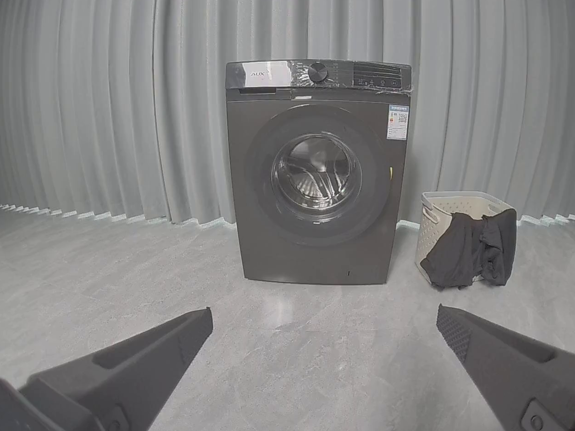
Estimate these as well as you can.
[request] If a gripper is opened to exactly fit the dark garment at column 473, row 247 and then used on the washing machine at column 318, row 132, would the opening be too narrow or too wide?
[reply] too narrow
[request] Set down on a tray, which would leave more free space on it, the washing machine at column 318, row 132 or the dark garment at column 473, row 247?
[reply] the dark garment
